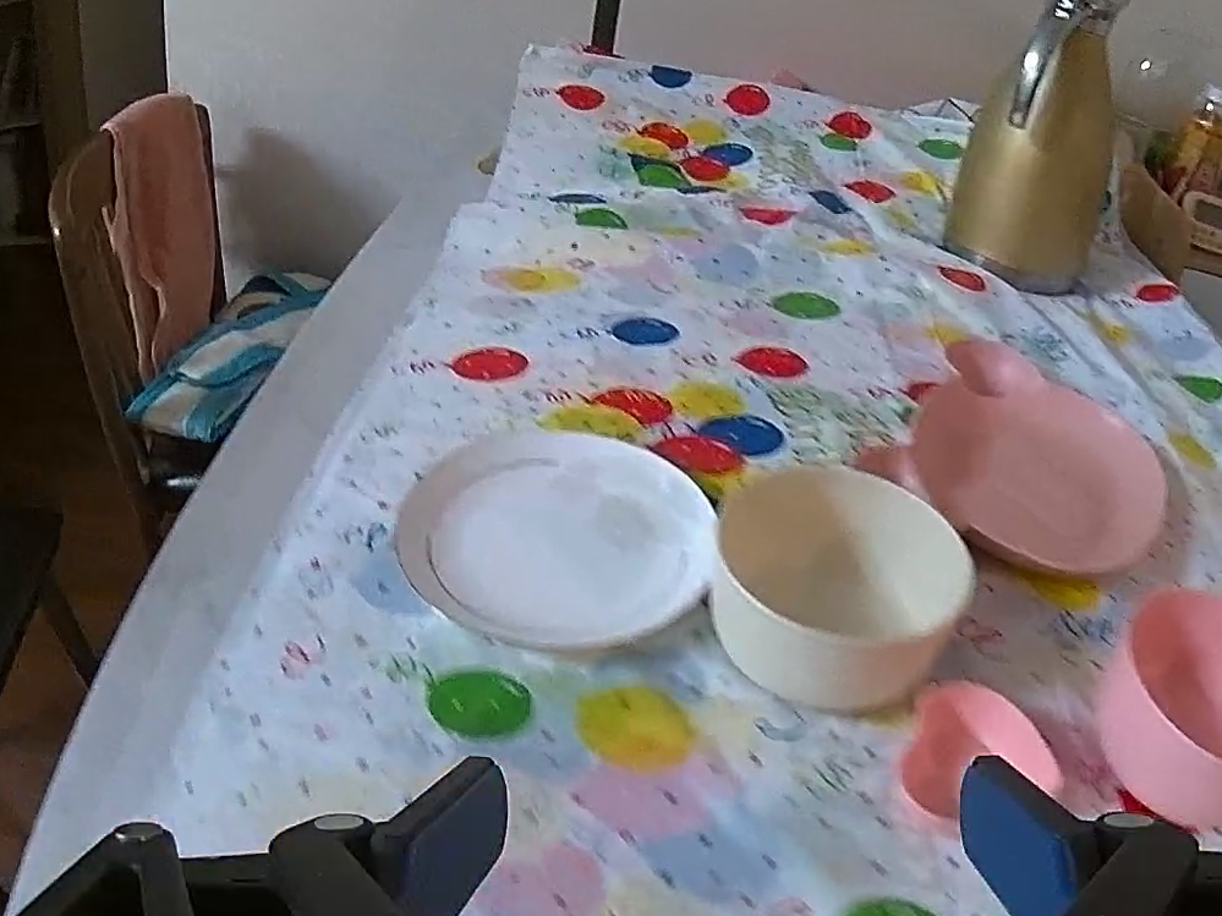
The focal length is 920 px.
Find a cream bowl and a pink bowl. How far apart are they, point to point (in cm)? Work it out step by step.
Cream bowl: pixel (840, 590), depth: about 44.3 cm
Pink bowl: pixel (1211, 711), depth: about 41.9 cm
Difference across the image: about 20.2 cm
Depth difference = 44.3 - 41.9 = 2.4 cm
Straight-line distance = sqrt(difference across the image^2 + depth difference^2) = sqrt(20.2^2 + 2.4^2) = 20.3 cm
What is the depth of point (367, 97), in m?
1.029
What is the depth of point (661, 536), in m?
0.459
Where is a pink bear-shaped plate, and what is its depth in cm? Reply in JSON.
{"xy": [1040, 471], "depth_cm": 55.8}
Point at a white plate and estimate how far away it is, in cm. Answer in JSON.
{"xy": [560, 539], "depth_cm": 44.7}
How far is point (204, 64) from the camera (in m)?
0.963
